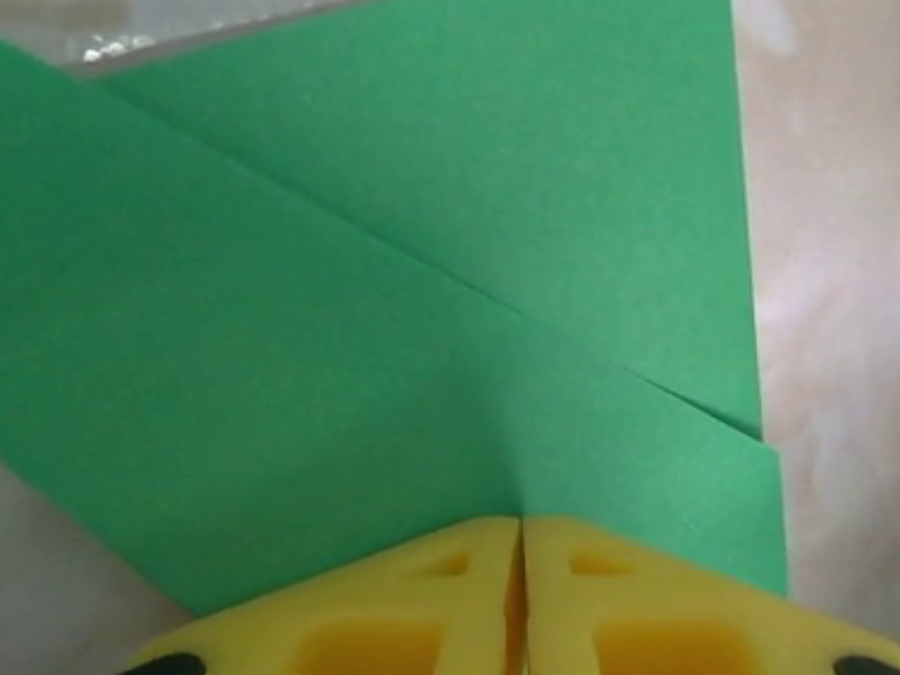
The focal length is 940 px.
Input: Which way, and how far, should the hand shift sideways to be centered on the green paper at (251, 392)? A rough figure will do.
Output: Left by 2 centimetres
